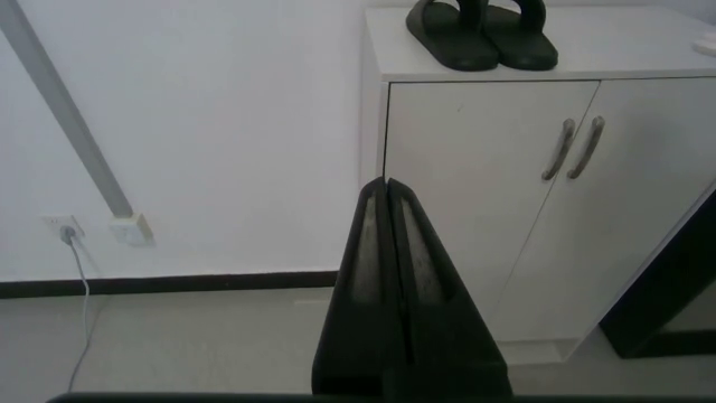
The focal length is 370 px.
Operator: depth from camera for the surface at (488, 232)
Robot: 49.0 centimeters.
Operator: Measure how far the surface at (397, 43) and the surface at (643, 20) are from each other.
Robot: 36.4 centimeters.
Operator: Is the surface at (397, 43) nearer than 90 centimeters to the camera or not? (Y/N)
Robot: Y.
Operator: Which is nearer in depth, the surface at (378, 124) or the surface at (195, 122)?
Robot: The surface at (378, 124).
Operator: Can you tell how far the surface at (643, 20) is from the camera?
Robot: 48.8 centimeters.
Operator: Judging from the image, how far is the surface at (79, 321) from the surface at (378, 124)?
Robot: 87.9 centimeters.
Operator: Depth estimate for the surface at (430, 17), please.
Robot: 42.0 centimeters.
